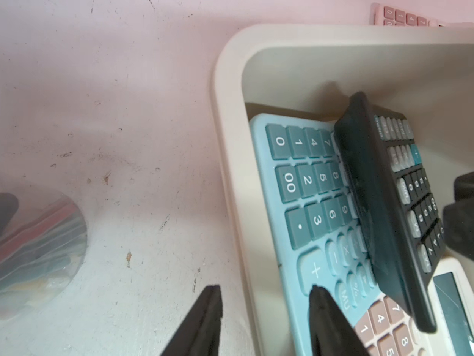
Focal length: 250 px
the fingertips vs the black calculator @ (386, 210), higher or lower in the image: lower
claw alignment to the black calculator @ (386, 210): 68 mm right / 0 mm up
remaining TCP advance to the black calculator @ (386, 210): 51 mm
